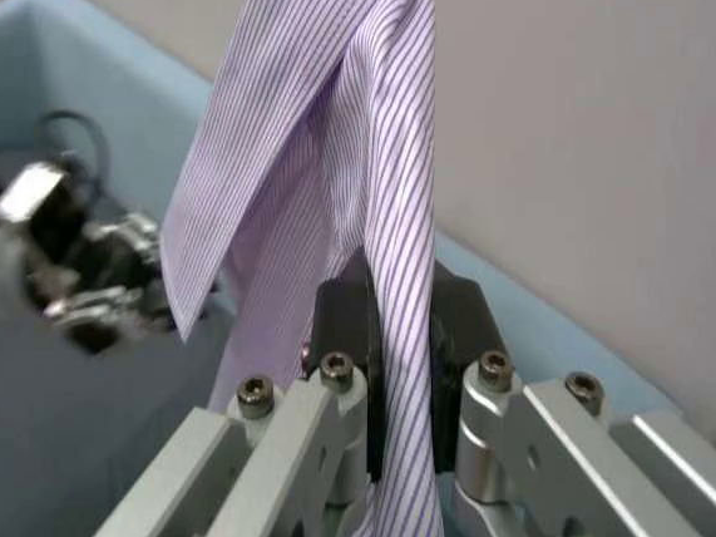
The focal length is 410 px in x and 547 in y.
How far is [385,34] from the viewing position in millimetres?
139

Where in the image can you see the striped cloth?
(329,128)

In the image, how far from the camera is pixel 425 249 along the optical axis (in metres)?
0.12

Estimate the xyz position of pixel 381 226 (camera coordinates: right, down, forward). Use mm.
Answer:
(7, -9, 123)

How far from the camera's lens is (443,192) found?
74.5 centimetres

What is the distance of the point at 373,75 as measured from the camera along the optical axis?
0.14 meters

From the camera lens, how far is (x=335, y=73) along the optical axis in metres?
0.16

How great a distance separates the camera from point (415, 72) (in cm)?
13.5

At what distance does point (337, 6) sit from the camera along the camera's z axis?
15.1 centimetres

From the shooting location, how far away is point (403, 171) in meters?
0.13
